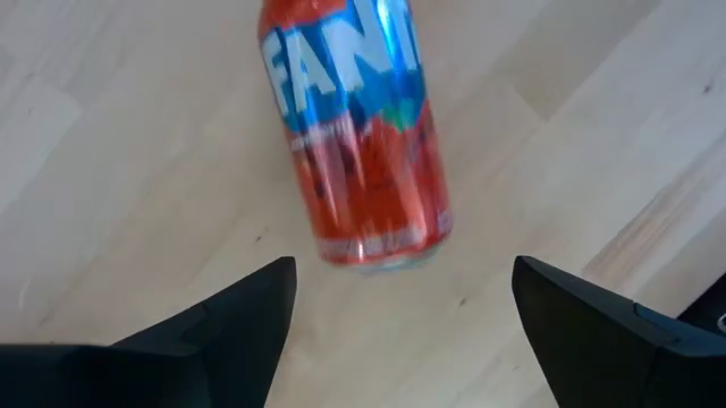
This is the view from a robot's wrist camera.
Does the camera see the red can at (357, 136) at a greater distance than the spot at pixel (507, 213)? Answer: no
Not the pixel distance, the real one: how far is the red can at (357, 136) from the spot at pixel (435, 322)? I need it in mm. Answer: 153 millimetres
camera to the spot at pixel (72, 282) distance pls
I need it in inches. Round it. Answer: 8 inches
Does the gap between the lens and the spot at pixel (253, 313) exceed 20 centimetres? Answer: no
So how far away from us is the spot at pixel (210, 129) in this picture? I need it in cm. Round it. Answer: 19 centimetres
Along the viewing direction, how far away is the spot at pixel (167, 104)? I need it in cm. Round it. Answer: 18 centimetres
